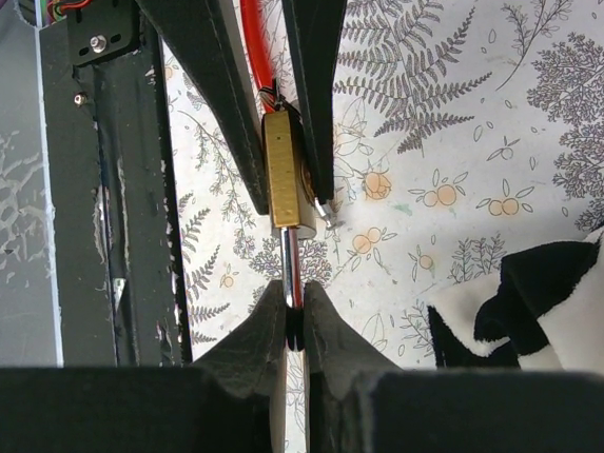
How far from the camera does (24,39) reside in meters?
0.423

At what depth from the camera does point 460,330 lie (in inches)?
9.83

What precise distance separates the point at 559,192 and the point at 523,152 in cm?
3.0

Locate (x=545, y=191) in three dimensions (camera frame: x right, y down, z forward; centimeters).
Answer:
(13.9, -2.0, 26.1)

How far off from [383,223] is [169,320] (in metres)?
0.179

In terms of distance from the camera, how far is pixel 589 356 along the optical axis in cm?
18.6

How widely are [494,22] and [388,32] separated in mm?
65

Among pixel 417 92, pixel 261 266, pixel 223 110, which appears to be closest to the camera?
pixel 223 110

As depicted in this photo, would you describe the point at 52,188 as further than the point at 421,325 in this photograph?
Yes

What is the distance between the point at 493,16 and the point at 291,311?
0.822 feet

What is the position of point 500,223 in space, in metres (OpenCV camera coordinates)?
(0.117, -0.001, 0.268)

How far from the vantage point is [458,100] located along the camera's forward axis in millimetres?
282

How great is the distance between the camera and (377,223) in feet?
0.965

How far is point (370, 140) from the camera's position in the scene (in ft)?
0.984

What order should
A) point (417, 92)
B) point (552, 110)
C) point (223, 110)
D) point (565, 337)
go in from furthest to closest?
point (417, 92), point (552, 110), point (565, 337), point (223, 110)

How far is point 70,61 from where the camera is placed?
0.399 meters

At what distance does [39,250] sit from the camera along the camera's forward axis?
397 millimetres

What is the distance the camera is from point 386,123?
297 millimetres

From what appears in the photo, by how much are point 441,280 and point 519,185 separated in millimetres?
72

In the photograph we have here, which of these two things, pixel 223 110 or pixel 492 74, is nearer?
pixel 223 110

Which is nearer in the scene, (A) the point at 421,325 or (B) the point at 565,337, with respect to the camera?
(B) the point at 565,337

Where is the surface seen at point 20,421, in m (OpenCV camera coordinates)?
(-0.020, 0.014, 0.031)

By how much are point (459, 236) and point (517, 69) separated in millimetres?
105
